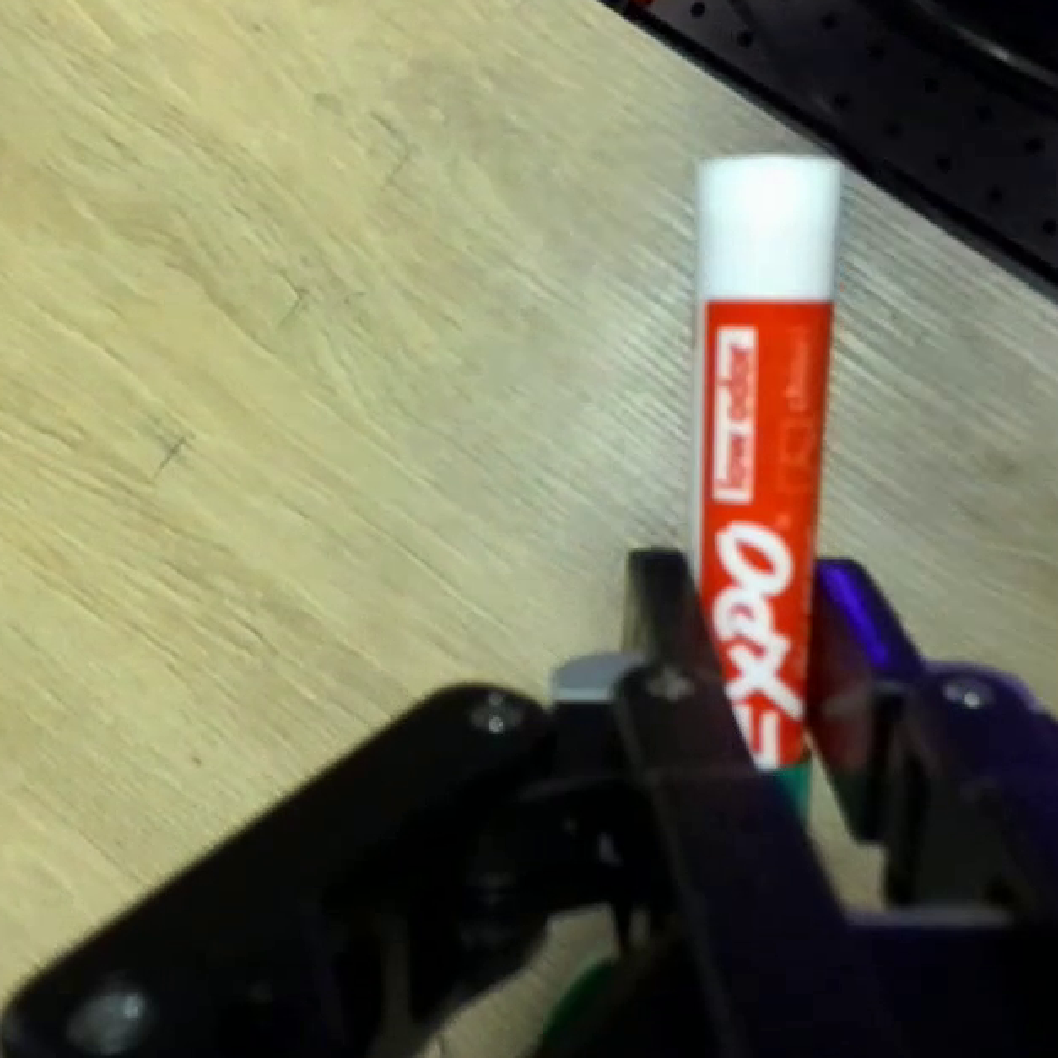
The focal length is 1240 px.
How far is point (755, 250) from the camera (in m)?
0.16
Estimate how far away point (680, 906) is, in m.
0.09
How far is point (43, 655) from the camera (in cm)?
41.2
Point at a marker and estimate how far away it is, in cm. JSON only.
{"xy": [765, 454], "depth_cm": 16.0}
